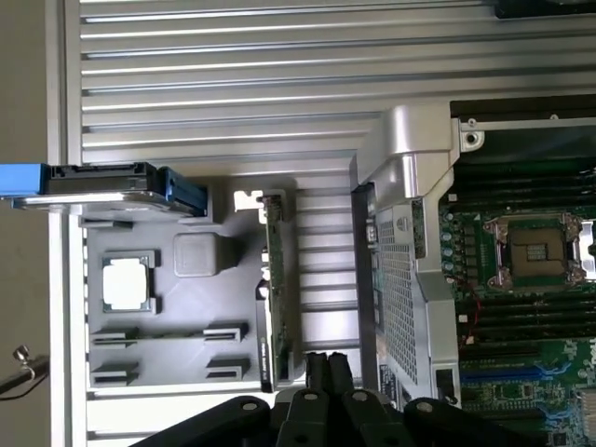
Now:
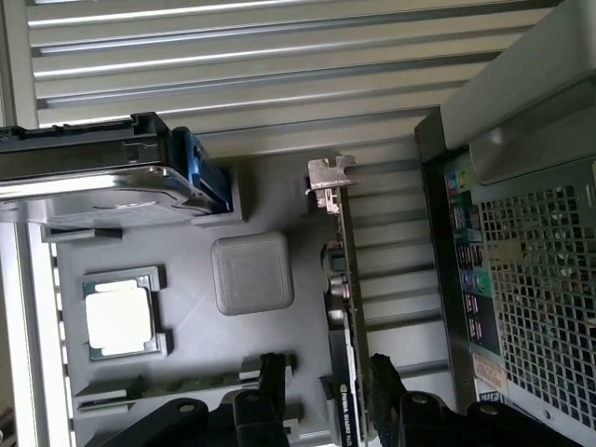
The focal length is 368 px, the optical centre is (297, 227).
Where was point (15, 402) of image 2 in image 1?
[50, 337]
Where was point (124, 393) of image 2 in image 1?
[123, 335]
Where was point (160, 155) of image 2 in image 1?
[148, 185]
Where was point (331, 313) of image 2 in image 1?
[260, 289]
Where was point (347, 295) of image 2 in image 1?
[268, 278]
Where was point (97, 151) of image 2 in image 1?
[114, 181]
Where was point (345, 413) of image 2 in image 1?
[263, 356]
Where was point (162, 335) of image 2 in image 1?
[153, 299]
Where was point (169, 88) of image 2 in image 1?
[174, 123]
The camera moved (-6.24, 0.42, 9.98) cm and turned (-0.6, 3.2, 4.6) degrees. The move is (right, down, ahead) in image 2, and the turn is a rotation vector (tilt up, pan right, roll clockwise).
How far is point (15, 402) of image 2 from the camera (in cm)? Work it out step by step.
In image 1: (50, 337)
Lens distortion: small
Without the rotation = (50, 337) rotated by (0.6, -3.2, -4.6) degrees = (30, 358)
Disparity in y = 358 - 402 = -44 px
Pixels from centre = 358 - 227 = 131 px
Depth = (focal length * move down - pixels from centre * move ahead) / disparity = (368 * 0.42 - 131 * 9.98) / (-44) = (154.56 - 1307.38) / (-44) = -1152.82 / (-44) = 26.2 cm
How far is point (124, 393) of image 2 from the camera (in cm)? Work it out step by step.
In image 1: (123, 335)
Lens distortion: small
Without the rotation = (123, 335) rotated by (0.6, -3.2, -4.6) degrees = (107, 349)
Disparity in y = 349 - 393 = -44 px
Pixels from centre = 349 - 227 = 122 px
Depth = (focal length * move down - pixels from centre * move ahead) / disparity = (368 * 0.42 - 122 * 9.98) / (-44) = (154.56 - 1217.56) / (-44) = -1063 / (-44) = 24.2 cm
